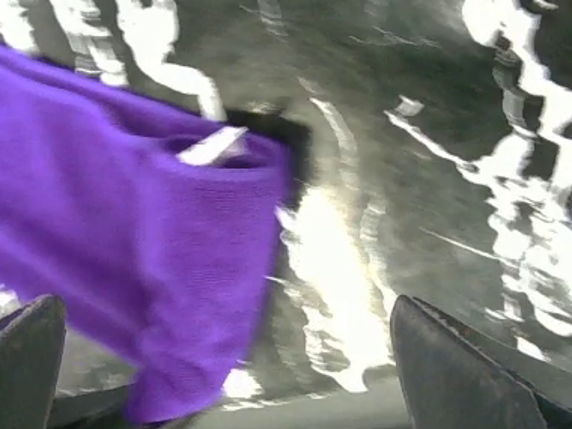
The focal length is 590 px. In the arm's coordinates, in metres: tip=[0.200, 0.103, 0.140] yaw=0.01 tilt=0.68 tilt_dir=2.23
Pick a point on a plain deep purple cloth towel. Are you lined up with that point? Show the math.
Plain deep purple cloth towel: pixel (38, 175)
Spot straight below the gripper: (360, 188)
Gap right in the picture ≈ -0.177 m
Gap up in the picture ≈ -0.009 m (as if seen from straight overhead; perspective puts the point's pixel above the landing spot)
Picture right, in the arm's axes = (cos(yaw), sin(yaw)) = (cos(0.01), sin(0.01)) = (1.000, 0.010)
Picture up, in the arm's axes = (-sin(yaw), cos(yaw)) = (-0.010, 1.000)
Move = gap right · picture right + gap up · picture up = -0.177 · (1.000, 0.010) + (-0.009) · (-0.010, 1.000) = (-0.177, -0.011) m
Target = tip + move = (0.200, 0.103) + (-0.177, -0.011) = (0.023, 0.092) m
Length of the move = √((-0.177)² + (-0.011)²) = 0.177 m
Lined up (within 0.02 m)? 0.177 ≥ 0.02, so no
